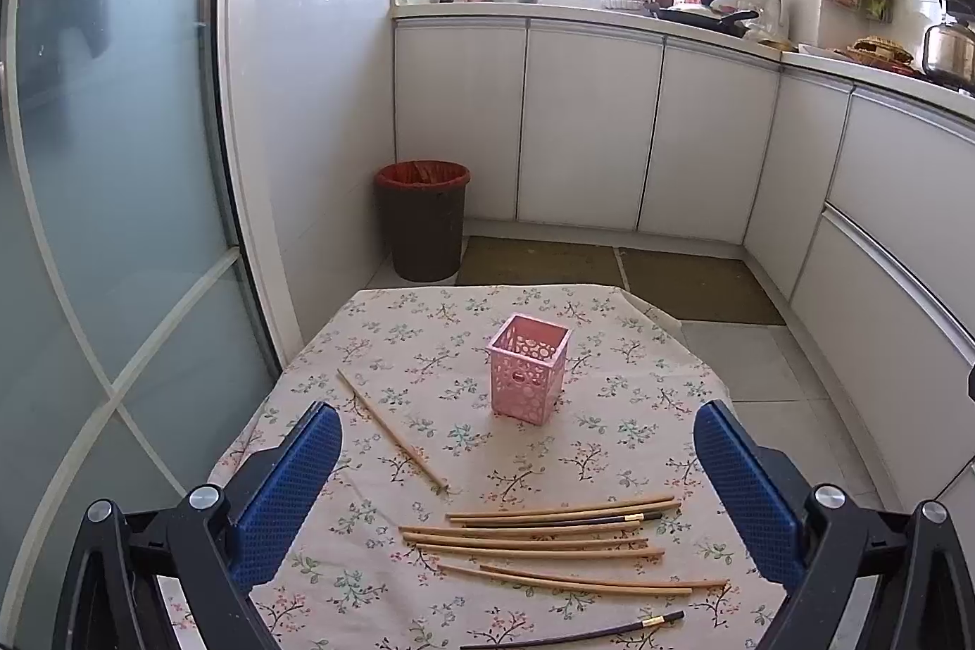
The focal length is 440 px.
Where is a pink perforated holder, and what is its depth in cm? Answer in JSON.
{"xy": [526, 369], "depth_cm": 45.8}
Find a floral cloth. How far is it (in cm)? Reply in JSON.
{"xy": [394, 622], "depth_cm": 28.2}
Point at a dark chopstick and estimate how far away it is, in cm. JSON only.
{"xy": [583, 636], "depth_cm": 28.1}
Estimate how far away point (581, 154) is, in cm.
129.4
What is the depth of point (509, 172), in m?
1.342
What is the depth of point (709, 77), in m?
1.123
